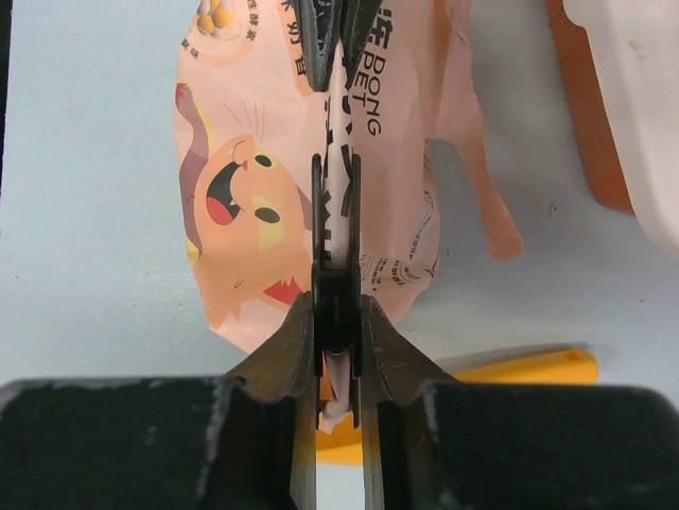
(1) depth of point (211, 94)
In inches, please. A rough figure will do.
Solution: Roughly 7 inches.
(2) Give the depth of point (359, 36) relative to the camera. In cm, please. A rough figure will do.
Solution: Roughly 13 centimetres.
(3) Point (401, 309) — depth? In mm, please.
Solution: Roughly 227 millimetres.
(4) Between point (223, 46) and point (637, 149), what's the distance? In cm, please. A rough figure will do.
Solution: Roughly 19 centimetres.
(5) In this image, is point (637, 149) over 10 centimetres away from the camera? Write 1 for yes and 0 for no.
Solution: 1
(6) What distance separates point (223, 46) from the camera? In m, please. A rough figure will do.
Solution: Roughly 0.17 metres.
